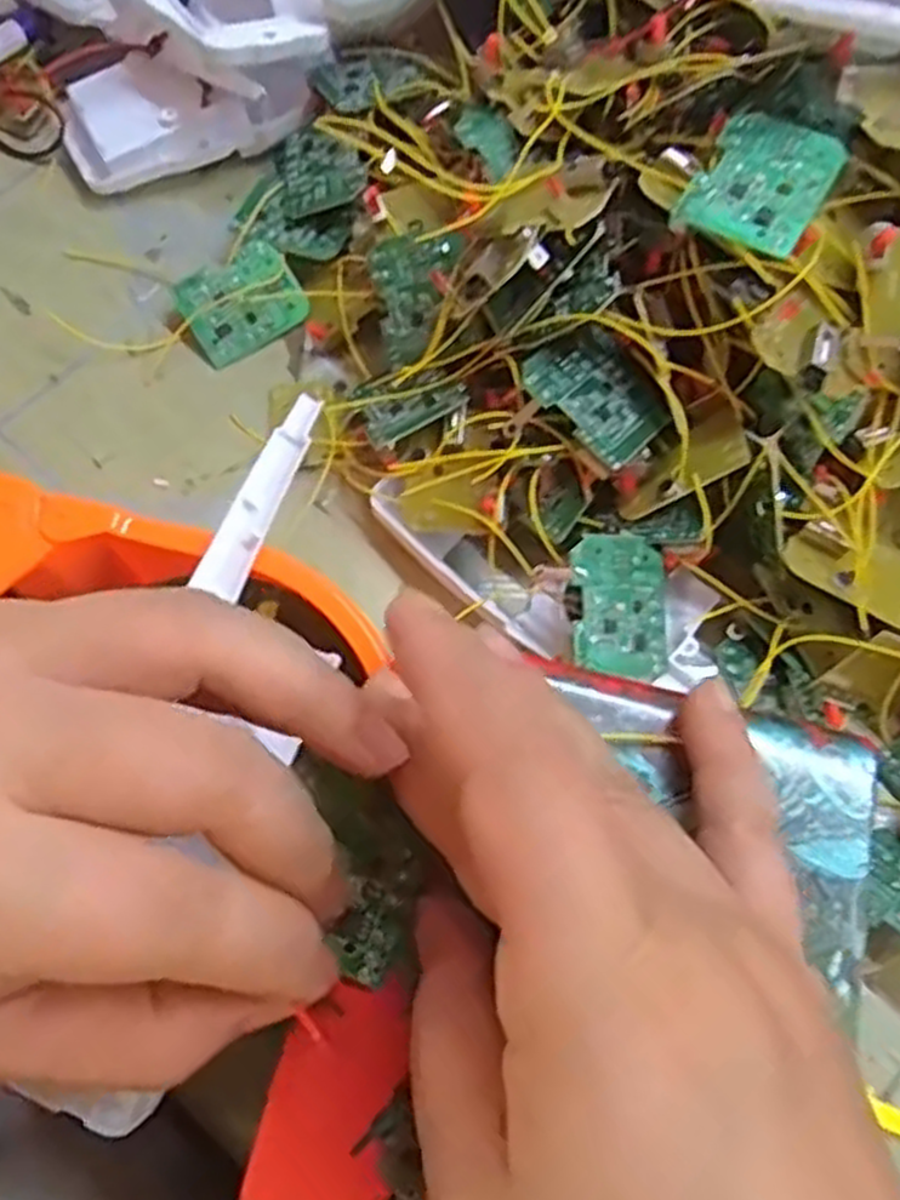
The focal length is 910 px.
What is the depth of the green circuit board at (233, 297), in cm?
33.4
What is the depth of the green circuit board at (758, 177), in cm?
25.2
